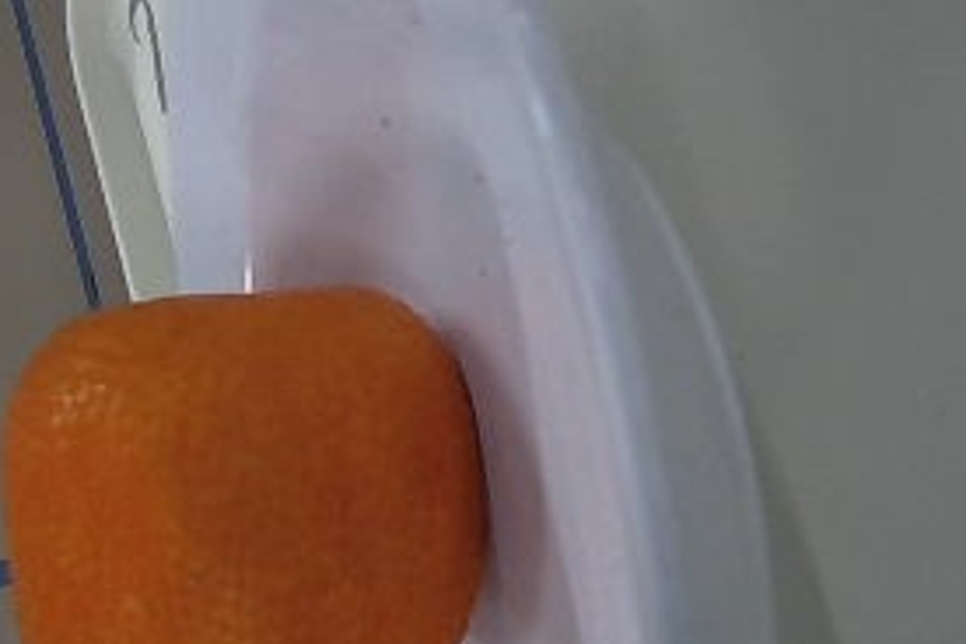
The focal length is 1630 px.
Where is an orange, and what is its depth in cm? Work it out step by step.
Pixel: (239, 470)
Edges: (13, 546), (483, 503)
Size in the image = √((483 − 13)² + (546 − 503)²) = 472 px
Real size ≈ 7.1 cm
Distance = focal length × real size ÷ size in the image = 1630 × 7.1 ÷ 472 = 24.5 cm
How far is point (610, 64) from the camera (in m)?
0.246
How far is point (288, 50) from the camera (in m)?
0.266
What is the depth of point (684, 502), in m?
0.215
